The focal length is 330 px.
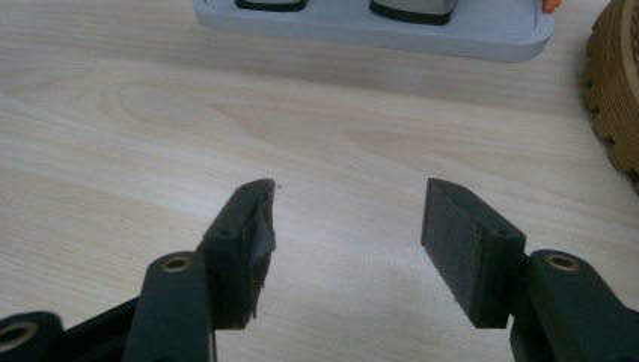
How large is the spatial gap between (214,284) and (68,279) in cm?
13.2

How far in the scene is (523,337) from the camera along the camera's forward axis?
0.065m

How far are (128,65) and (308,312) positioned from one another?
21.0cm

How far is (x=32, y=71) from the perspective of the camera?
0.237m

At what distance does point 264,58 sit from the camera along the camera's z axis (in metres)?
0.217

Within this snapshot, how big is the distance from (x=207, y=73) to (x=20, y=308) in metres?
0.159

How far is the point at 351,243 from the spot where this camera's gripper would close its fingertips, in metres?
0.043

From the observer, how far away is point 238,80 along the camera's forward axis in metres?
0.209

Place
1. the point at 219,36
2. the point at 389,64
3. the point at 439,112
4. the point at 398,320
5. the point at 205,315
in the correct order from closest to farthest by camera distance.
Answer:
the point at 205,315, the point at 398,320, the point at 439,112, the point at 389,64, the point at 219,36

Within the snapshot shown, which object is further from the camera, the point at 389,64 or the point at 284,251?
the point at 389,64

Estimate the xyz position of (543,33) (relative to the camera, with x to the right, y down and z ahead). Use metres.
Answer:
(0.128, -0.084, 0.185)

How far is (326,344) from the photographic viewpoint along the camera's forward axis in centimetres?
12.8

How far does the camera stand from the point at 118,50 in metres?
0.239

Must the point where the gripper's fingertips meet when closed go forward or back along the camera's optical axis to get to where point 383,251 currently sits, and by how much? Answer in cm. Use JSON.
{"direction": "forward", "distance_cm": 3.3}

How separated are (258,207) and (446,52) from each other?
0.171 meters

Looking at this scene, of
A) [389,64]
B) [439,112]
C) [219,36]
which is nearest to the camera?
[439,112]

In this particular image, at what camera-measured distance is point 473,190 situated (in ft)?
0.508

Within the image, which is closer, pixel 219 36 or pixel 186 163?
pixel 186 163

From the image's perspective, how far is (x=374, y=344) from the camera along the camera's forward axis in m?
0.127

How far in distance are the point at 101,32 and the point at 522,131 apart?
30.0cm

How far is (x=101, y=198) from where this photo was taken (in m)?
0.175

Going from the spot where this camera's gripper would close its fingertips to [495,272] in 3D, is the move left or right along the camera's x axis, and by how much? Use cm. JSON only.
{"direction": "right", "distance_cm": 2.9}

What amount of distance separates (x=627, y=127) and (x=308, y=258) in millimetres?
153

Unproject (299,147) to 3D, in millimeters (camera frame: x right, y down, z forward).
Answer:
(-11, -18, 179)

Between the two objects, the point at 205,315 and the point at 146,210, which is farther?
the point at 146,210

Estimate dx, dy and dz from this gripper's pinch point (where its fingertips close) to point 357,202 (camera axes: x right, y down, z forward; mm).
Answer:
(10, 4, 46)

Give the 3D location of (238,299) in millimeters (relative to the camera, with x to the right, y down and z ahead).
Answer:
(-17, 25, 70)
